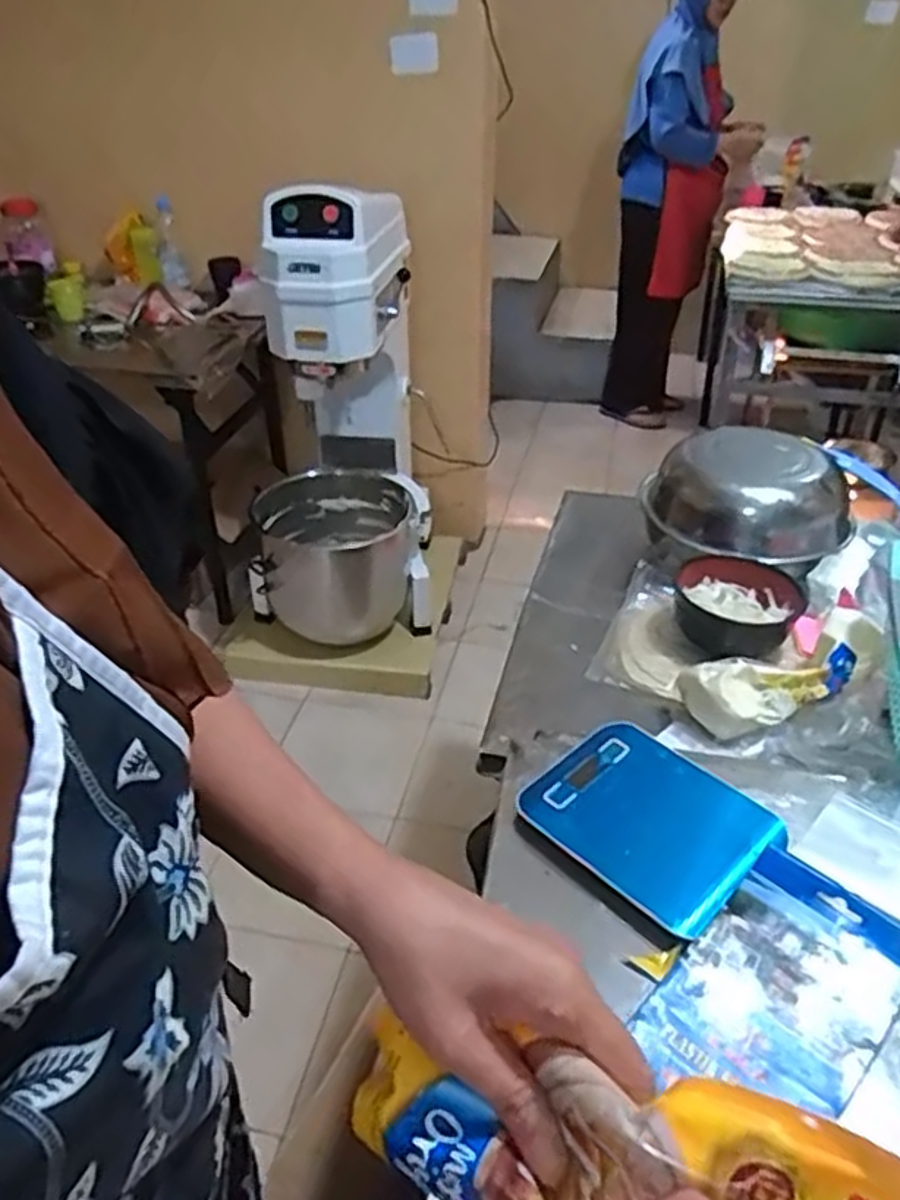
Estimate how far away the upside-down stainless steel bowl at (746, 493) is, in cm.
109.8
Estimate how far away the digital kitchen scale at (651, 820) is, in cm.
67.4
